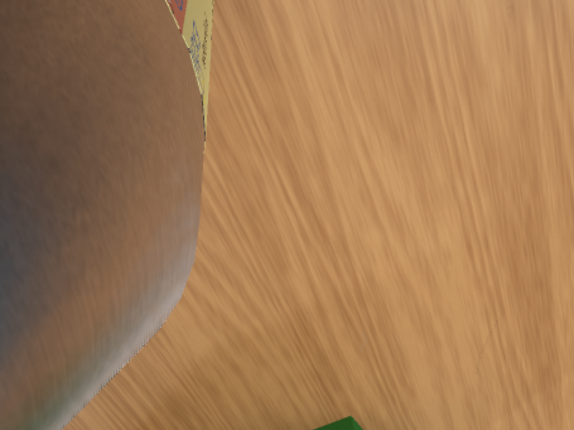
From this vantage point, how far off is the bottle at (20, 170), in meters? 0.033 m
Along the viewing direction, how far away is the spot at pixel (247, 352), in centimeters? 19.9 cm
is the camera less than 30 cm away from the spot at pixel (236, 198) yes
